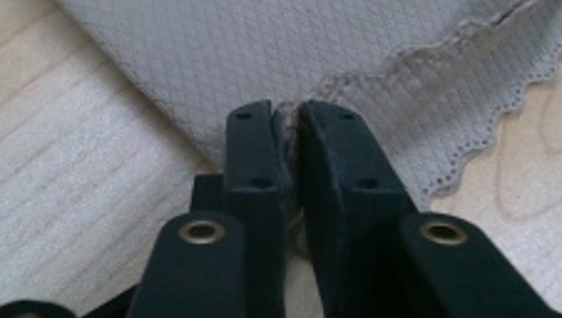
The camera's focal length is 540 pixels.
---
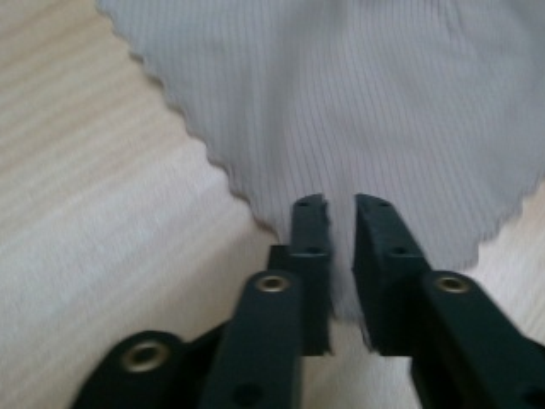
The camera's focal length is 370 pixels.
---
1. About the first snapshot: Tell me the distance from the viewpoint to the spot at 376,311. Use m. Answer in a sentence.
It's 0.079 m away.
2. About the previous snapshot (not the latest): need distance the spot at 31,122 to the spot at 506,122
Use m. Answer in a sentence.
My estimate is 0.110 m.
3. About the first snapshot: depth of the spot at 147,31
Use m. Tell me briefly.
0.112 m from the camera.
